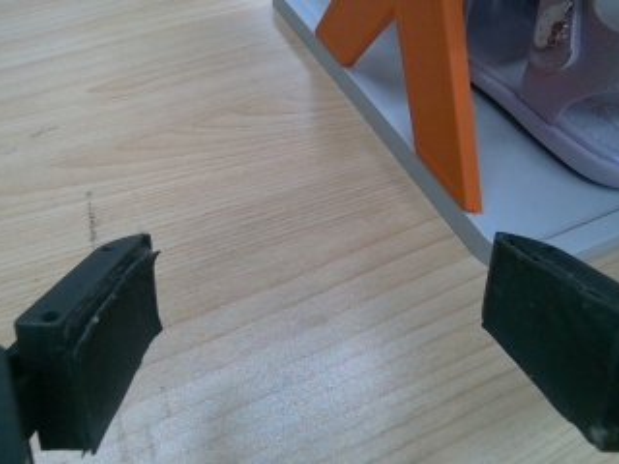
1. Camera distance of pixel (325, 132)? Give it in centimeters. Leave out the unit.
21.4
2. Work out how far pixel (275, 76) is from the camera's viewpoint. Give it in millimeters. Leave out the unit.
241
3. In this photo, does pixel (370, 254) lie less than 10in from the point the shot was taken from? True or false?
True.
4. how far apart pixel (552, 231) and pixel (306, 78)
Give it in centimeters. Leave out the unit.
14.7
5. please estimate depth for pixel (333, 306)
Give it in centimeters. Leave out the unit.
16.0
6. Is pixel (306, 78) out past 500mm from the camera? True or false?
False.
